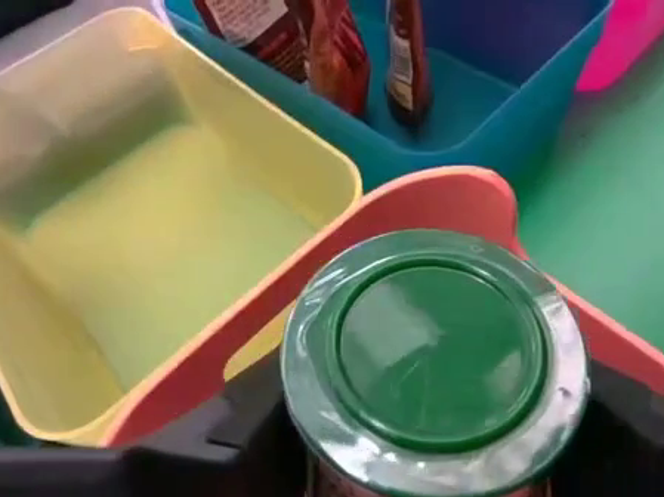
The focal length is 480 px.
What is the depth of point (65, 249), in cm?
25.1
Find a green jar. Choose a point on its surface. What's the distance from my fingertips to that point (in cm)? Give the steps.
Where the fingertips would meet: pixel (415, 354), depth ~ 11.0 cm
Green jar: pixel (436, 385), depth ~ 6.5 cm
Ahead = object depth - fingertip depth = 6.5 - 11.0 = -4.5 cm
Right of the fingertips ~ -0.1 cm
Down from the fingertips ~ -0.4 cm
Straight-line distance = sqrt(ahead**2 + right**2 + down**2) = sqrt((-4.5)**2 + (-0.1)**2 + (-0.4)**2) = 4.5 cm
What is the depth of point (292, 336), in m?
0.072
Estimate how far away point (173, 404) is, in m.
0.128
